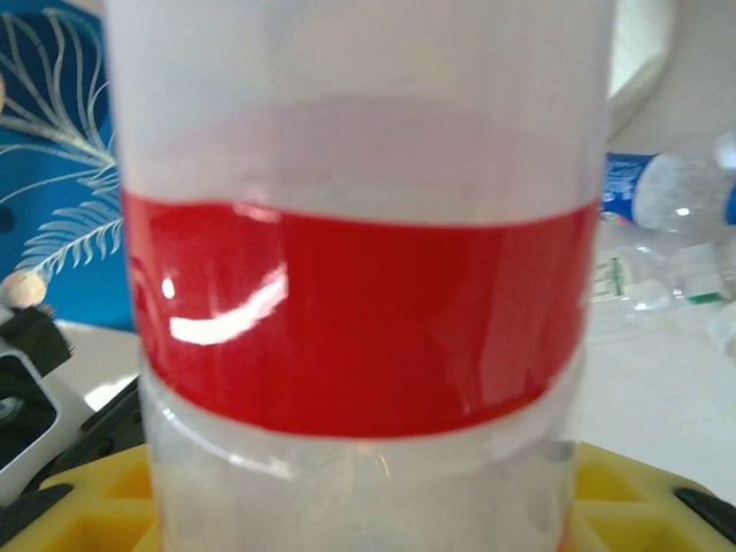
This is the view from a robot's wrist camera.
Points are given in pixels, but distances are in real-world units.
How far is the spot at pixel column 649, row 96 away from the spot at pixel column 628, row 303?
Approximately 8.2 inches.

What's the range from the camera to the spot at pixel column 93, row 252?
Approximately 24.8 inches.

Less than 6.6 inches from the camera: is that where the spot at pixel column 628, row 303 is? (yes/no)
No.

